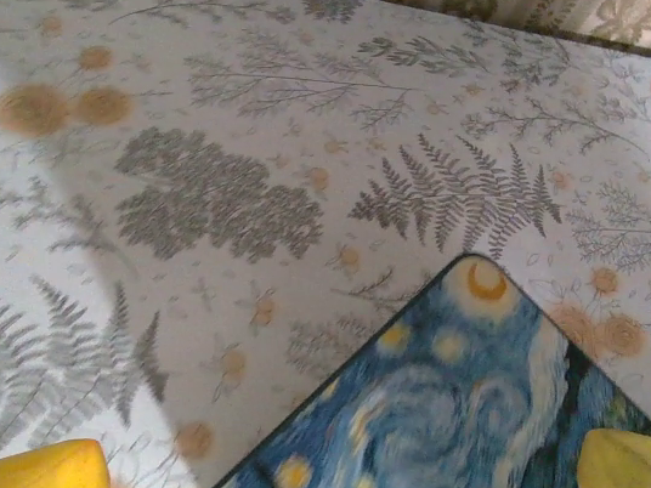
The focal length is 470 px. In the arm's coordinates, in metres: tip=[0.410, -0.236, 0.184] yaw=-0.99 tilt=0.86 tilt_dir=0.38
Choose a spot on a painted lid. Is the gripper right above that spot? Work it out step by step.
Painted lid: at (451, 407)
Where the gripper would land: (286, 468)
Gap right in the picture ≈ 0.068 m
Gap up in the picture ≈ 0.024 m
Picture right, in the arm's axes = (cos(yaw), sin(yaw)) = (cos(-0.99), sin(-0.99)) = (0.549, -0.836)
Picture up, in the arm's axes = (-sin(yaw), cos(yaw)) = (0.836, 0.549)
Move = gap right · picture right + gap up · picture up = 0.068 · (0.549, -0.836) + 0.024 · (0.836, 0.549) = (0.057, -0.044) m
Target = tip + move = (0.410, -0.236) + (0.057, -0.044) = (0.467, -0.280) m
Length of the move = √(0.057² + (-0.044)²) = 0.072 m
Lined up (within 0.02 m)? 0.072 ≥ 0.02, so no
